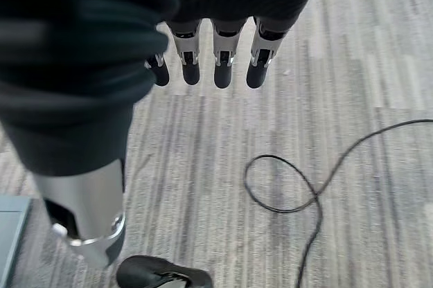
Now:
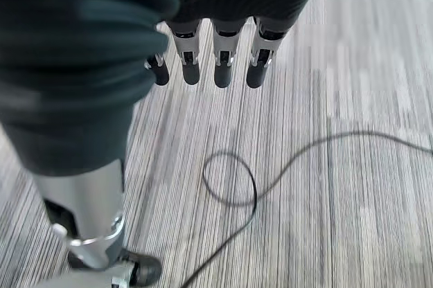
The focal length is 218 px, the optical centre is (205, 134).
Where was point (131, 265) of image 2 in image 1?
[183, 283]
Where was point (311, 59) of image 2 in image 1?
[348, 48]
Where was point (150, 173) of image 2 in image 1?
[190, 184]
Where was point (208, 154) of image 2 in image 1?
[247, 159]
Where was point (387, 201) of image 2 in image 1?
out of view
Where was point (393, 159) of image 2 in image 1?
out of view
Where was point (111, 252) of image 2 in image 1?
on the gripper
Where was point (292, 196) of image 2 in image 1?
[347, 197]
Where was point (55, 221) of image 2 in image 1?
on the gripper
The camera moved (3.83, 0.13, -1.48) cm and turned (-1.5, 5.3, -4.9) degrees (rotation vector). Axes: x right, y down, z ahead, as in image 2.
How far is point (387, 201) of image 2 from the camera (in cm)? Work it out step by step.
In image 1: out of view, so can't triangulate
Estimated depth: about 48.8 cm
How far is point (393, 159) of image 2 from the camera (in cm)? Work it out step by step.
In image 1: out of view, so can't triangulate
Estimated depth: about 51.7 cm
